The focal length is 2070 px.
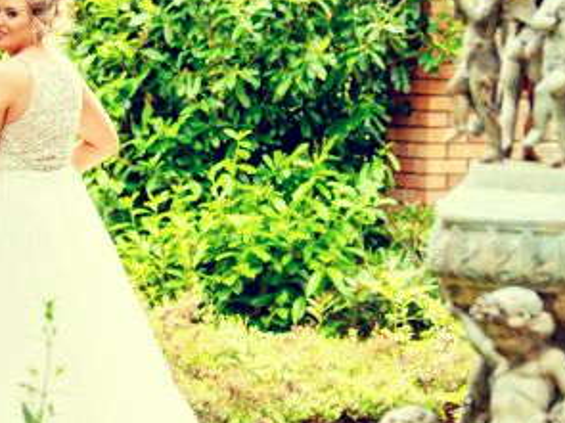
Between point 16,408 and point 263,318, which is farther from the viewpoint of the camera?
point 263,318

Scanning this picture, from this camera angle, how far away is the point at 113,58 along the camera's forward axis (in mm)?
11947

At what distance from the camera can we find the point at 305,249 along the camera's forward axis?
11.4 metres

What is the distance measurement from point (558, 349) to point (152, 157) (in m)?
7.38

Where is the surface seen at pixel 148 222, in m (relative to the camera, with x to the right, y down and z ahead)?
(-0.76, 0.07, 11.75)

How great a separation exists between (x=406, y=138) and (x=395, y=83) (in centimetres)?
39

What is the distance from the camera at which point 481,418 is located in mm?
4950

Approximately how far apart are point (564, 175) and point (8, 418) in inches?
104

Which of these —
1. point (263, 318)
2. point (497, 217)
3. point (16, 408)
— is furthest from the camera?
point (263, 318)

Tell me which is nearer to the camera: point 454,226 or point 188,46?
point 454,226

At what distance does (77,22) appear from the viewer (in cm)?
1223

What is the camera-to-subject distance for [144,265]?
455 inches

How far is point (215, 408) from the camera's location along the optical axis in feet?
30.2

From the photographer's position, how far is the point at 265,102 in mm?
11936

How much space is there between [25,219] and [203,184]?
498 centimetres

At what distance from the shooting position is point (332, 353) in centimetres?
1025

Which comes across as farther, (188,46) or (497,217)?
(188,46)

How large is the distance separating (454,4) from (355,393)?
190 inches

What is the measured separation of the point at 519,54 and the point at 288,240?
6.53m

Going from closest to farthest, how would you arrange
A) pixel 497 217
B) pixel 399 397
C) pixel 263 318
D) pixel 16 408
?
pixel 497 217, pixel 16 408, pixel 399 397, pixel 263 318

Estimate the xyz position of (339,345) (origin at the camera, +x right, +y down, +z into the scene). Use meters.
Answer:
(0.29, 0.68, 10.53)

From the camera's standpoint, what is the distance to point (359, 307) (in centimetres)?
1133

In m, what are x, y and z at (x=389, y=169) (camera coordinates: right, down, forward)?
(0.62, -0.25, 12.07)
